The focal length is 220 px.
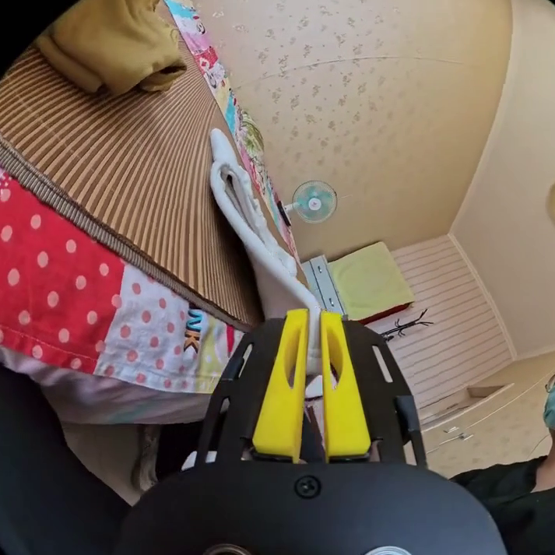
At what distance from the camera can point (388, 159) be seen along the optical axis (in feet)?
7.619

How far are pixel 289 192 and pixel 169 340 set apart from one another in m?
2.587

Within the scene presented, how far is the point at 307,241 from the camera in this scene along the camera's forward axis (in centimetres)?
330.8

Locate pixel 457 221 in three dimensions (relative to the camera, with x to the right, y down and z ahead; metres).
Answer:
(3.225, -1.206, 3.143)

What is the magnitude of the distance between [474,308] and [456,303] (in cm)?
37.2

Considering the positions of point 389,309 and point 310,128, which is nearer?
point 310,128

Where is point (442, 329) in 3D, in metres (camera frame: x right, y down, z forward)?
(2.669, 0.769, 2.827)

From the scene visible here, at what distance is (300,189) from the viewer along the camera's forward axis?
2.341 m

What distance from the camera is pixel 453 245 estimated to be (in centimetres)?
336.0

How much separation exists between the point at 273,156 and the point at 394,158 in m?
1.467

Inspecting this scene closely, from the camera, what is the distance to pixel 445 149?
2.108 m

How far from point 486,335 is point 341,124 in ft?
12.628

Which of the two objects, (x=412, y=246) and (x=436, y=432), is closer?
(x=436, y=432)

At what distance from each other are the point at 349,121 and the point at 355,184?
85.0 cm

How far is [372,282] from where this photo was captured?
322.8 cm

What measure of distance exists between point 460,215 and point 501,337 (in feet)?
7.649

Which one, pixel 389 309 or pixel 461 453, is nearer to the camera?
pixel 461 453

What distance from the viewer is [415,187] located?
2678mm

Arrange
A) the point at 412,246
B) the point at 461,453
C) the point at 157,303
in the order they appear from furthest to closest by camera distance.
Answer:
the point at 412,246 → the point at 461,453 → the point at 157,303

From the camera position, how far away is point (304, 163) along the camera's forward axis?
7.553 feet

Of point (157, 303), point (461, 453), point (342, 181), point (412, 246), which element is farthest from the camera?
point (412, 246)

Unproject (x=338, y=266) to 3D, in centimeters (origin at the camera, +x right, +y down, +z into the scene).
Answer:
(99.1, -19.4, 350.1)

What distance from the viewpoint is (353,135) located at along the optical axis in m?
2.059
